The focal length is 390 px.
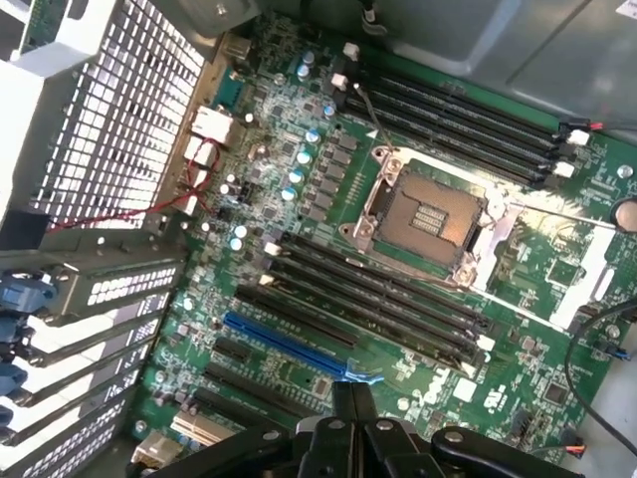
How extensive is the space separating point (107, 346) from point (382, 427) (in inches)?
7.28

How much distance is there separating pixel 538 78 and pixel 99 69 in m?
0.22

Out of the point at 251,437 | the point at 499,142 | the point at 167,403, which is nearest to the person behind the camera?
the point at 251,437

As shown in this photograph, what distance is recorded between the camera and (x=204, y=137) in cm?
24.8

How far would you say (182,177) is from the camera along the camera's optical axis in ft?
0.86

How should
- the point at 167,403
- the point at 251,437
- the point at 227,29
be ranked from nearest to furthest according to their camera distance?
the point at 251,437
the point at 227,29
the point at 167,403

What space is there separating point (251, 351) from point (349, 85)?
0.19 metres

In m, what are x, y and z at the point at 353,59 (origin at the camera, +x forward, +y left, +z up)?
(0.248, -0.023, 0.117)

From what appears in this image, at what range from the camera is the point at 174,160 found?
247mm

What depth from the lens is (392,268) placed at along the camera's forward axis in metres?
0.26

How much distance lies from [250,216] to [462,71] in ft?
0.55

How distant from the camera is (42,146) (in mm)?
145

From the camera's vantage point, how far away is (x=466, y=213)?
255mm

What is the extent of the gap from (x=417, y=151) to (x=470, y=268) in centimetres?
8.3

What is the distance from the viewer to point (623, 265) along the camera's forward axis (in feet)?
0.81

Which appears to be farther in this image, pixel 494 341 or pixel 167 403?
pixel 167 403

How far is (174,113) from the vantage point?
22.9cm

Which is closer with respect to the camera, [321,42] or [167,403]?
[321,42]

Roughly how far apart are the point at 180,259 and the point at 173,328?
0.05 meters

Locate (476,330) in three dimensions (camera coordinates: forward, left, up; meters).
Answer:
(0.253, -0.103, -0.056)

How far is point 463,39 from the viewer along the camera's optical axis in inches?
8.57

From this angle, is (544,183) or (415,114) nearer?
(544,183)

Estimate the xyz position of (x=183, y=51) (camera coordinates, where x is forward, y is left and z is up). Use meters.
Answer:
(0.213, 0.074, 0.106)
